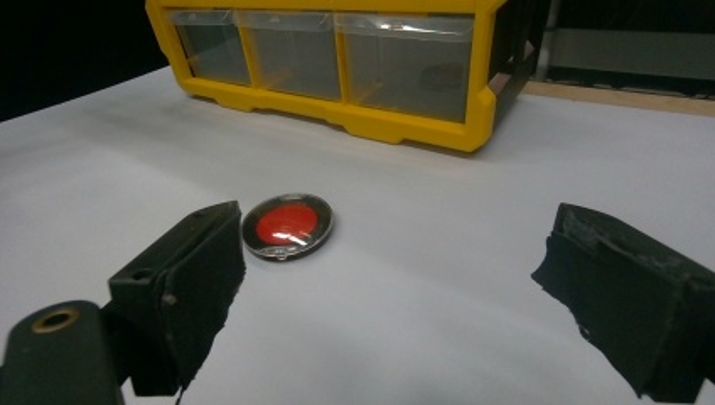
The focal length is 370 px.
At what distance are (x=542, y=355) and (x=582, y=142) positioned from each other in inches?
8.28

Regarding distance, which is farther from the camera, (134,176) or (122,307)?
(134,176)

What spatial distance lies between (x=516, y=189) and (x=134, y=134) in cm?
39.4

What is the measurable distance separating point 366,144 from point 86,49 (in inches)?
27.38

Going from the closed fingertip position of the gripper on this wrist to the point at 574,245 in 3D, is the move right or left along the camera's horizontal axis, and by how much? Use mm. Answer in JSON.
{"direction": "right", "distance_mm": 41}

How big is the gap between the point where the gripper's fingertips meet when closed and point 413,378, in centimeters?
8.9

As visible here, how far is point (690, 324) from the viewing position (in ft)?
0.202

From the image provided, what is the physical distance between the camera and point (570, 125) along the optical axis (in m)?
0.327

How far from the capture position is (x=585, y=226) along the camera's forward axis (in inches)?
3.13

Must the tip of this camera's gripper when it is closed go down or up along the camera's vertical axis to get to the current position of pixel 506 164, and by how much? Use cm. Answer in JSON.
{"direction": "up", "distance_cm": 3.6}

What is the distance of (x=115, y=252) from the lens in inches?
9.74

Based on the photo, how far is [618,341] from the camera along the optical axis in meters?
0.073

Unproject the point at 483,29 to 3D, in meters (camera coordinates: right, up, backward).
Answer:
(0.083, 0.114, -0.241)

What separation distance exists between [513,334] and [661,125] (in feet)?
0.874

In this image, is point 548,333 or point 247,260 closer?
point 548,333

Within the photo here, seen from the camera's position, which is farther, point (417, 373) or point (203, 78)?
point (203, 78)

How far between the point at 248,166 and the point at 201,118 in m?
0.140

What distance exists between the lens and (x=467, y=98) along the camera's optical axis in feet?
0.896

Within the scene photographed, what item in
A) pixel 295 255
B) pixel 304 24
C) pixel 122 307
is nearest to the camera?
pixel 122 307

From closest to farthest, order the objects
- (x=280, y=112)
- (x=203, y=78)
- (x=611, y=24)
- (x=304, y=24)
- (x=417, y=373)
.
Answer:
(x=417, y=373), (x=304, y=24), (x=280, y=112), (x=203, y=78), (x=611, y=24)

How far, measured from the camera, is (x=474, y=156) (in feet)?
0.992

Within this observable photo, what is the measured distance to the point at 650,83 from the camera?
121.1 cm

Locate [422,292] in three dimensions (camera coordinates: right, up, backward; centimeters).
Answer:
(3.5, -4.9, -19.9)

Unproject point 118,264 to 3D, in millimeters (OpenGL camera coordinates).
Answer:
(-155, -41, -237)

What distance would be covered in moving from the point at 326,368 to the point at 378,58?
240 mm

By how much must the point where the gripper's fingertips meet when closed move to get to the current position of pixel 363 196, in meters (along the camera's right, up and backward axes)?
(-0.004, 0.010, -0.161)

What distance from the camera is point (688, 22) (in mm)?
1080
